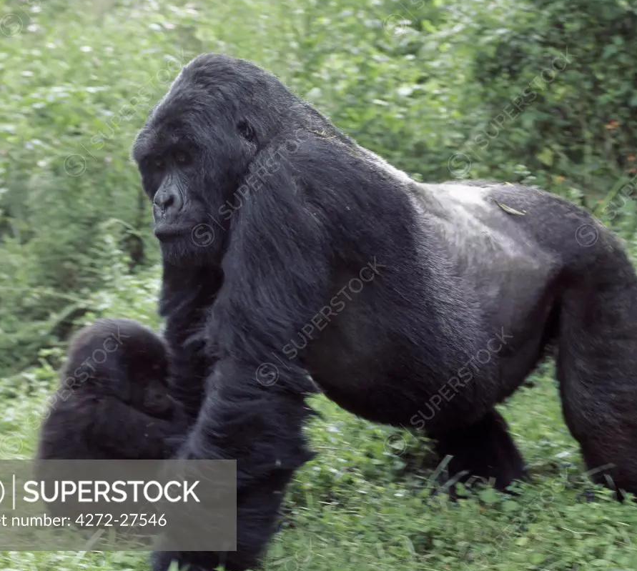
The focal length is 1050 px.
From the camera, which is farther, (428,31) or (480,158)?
(428,31)

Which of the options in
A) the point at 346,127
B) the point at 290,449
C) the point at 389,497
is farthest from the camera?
the point at 346,127

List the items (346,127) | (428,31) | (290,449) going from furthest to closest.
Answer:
(428,31) > (346,127) > (290,449)

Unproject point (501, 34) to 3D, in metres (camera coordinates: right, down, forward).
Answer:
(1.09, -1.49, 6.21)

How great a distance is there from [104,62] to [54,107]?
678 millimetres

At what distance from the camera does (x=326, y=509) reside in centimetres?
397

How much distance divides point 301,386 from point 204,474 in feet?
1.36

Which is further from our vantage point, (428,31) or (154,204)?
(428,31)

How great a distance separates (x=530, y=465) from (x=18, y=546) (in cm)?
221

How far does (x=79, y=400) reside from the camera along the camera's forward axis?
155 inches

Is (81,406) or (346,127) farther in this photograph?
(346,127)

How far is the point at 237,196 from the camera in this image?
3.57 meters

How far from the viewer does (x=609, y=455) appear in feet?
13.2

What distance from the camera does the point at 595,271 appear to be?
4025mm

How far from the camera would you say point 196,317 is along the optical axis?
395 centimetres

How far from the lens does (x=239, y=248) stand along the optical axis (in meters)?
3.39

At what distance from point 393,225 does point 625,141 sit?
322 centimetres

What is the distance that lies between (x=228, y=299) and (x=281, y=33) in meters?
4.13

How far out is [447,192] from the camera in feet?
14.0

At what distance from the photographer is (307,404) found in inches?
137

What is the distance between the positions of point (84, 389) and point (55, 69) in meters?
3.72

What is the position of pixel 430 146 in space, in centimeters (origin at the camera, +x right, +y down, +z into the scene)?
(68, -84, 631)

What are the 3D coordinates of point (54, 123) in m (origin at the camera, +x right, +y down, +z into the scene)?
(-1.70, -1.05, 6.75)
